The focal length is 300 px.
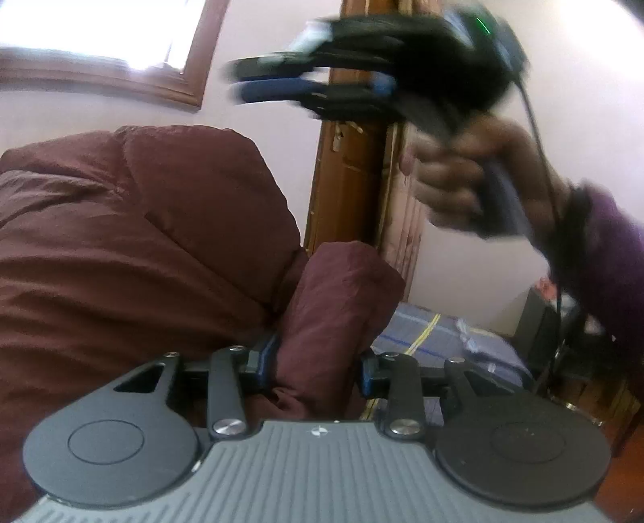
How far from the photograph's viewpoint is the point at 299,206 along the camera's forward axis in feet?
3.068

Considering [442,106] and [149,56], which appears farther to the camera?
[149,56]

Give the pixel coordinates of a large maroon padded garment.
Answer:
(141, 250)

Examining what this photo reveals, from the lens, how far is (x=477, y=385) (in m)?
0.079

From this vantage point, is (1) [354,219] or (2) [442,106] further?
(1) [354,219]

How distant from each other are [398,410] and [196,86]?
2.290 feet

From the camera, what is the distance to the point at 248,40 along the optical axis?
60.1 cm

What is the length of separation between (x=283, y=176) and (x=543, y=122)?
4.585 feet

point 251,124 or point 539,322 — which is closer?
point 251,124

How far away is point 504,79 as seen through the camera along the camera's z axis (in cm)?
11.8

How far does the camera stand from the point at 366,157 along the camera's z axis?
1181mm

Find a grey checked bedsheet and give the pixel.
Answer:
(435, 342)

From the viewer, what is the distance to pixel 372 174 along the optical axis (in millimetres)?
1250

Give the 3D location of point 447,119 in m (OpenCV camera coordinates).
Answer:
(0.071, -0.087, 0.144)

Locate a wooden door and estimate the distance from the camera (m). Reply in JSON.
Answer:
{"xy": [350, 172], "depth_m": 1.128}

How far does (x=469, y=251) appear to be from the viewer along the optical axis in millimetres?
1353

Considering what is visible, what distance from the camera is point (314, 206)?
1.005 metres

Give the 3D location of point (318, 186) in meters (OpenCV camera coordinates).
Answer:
(-0.012, -0.292, 0.996)

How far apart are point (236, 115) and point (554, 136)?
153.0cm

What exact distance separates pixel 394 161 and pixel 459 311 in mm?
804
